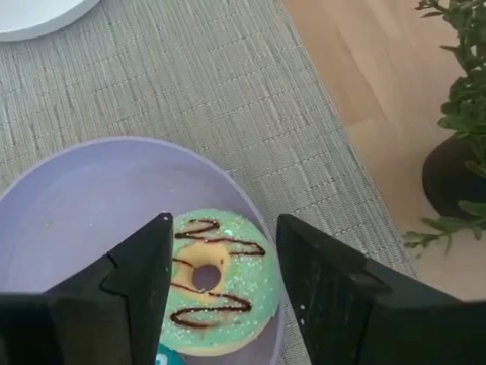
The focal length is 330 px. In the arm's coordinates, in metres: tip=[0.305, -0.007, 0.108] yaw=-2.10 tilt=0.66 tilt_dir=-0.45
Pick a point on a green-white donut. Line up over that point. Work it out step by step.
Green-white donut: pixel (210, 276)
Going straight down, the gripper lands at: (222, 258)
Error right in the picture ~ -0.006 m
Error up in the picture ~ -0.009 m
Picture right, in the arm's axes = (cos(yaw), sin(yaw)) = (cos(-2.10), sin(-2.10)) = (-0.505, -0.863)
Picture up, in the arm's axes = (-sin(yaw), cos(yaw)) = (0.863, -0.505)
Move = error right * picture right + error up * picture up = -0.006 * (-0.505, -0.863) + (-0.009) * (0.863, -0.505) = (-0.005, 0.010) m
Target = tip + move = (0.305, -0.007) + (-0.005, 0.010) = (0.300, 0.003) m
Distance to move = sqrt((-0.005)**2 + 0.010**2) = 0.011 m
Lined up before the move (within 0.02 m)? 0.011 < 0.02, so yes
